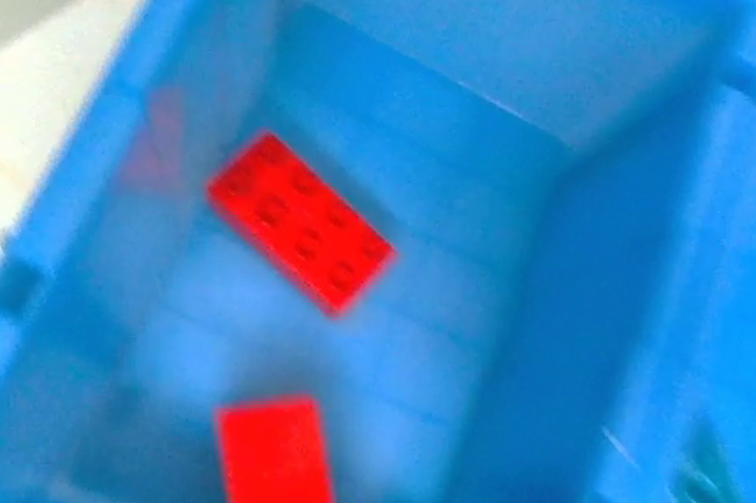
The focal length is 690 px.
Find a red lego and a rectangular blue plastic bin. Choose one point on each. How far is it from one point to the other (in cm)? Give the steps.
Red lego: pixel (268, 194), depth ≈ 24.2 cm
Rectangular blue plastic bin: pixel (674, 215), depth ≈ 19.6 cm
Gap across the image ≈ 12.9 cm
Depth gap = 24.2 − 19.6 = 4.6 cm
Straight-line distance = √(gap across the image² + depth gap²) = √(12.9² + 4.6²) = 13.7 cm
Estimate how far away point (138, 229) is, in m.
0.182
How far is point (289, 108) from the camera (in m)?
0.266
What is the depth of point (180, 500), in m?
0.239
